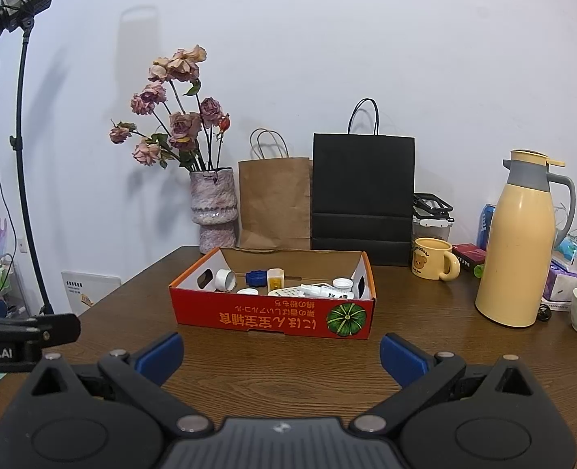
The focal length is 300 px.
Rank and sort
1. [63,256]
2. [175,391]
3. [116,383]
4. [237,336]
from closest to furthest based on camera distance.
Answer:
[116,383] < [175,391] < [237,336] < [63,256]

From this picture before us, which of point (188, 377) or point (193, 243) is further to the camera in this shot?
point (193, 243)

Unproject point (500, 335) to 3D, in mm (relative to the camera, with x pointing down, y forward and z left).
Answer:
(162, 400, -365)

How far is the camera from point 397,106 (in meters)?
0.738

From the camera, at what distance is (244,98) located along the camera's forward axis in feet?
2.651

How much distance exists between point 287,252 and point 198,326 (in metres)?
0.258

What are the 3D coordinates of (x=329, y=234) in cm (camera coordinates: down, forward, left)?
(-0.2, 75.0, -10.3)

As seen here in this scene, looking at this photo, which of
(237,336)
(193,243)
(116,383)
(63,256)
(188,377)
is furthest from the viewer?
(63,256)

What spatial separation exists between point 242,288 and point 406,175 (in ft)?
1.515

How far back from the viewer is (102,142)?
0.928 meters

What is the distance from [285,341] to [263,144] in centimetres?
58.3

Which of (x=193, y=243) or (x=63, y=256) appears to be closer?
(x=193, y=243)

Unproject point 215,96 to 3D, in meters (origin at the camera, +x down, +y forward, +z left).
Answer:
(-0.418, 0.821, 0.215)

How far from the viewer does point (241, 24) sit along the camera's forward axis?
74.1 cm

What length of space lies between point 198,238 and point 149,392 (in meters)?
0.927

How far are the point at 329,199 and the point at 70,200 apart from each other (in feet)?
3.465

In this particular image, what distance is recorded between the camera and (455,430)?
45 mm

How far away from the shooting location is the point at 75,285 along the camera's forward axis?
3.710ft

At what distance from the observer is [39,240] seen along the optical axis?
1.128m

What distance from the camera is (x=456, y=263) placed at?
0.585m

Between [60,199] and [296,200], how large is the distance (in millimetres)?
1039

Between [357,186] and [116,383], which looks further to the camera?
[357,186]

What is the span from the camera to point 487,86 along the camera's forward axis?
2.154ft
